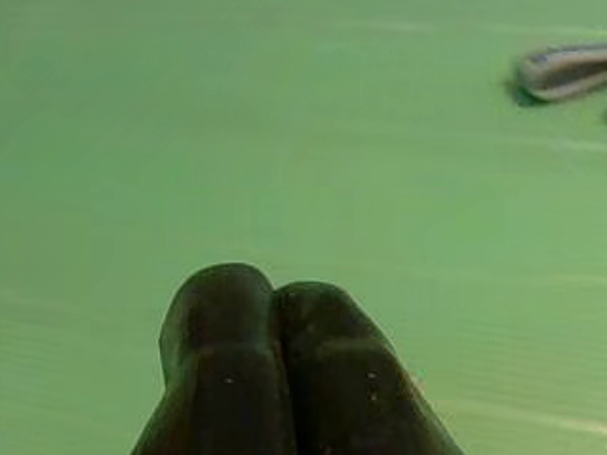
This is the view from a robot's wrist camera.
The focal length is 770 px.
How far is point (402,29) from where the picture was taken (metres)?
around 0.313 metres
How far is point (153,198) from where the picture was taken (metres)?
around 0.253 metres
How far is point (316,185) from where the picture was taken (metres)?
around 0.254 metres
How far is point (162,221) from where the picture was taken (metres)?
around 0.245 metres
